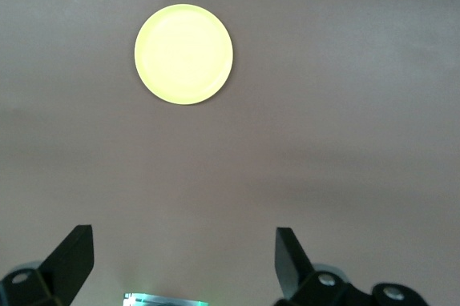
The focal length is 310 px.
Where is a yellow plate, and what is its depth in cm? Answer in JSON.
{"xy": [183, 46], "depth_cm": 59.5}
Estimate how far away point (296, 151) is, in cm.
63.4
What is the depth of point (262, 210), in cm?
66.0
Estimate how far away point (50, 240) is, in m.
0.685
